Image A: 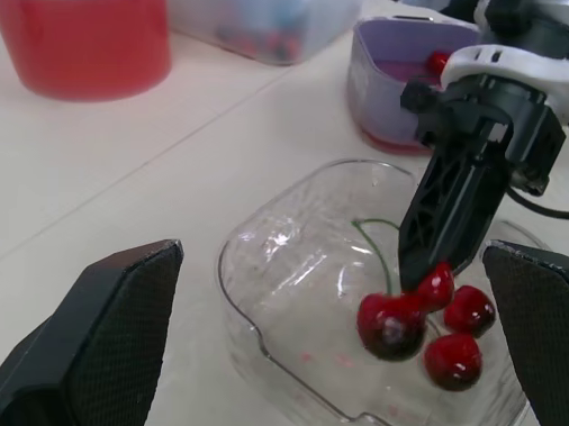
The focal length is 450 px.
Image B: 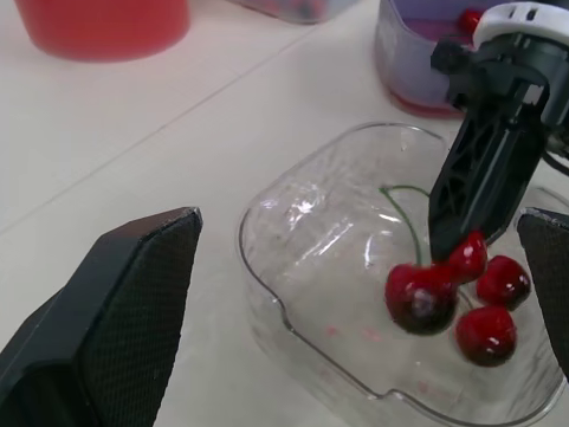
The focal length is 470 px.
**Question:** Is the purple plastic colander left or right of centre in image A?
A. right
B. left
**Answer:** A

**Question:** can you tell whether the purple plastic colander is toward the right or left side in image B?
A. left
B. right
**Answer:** B

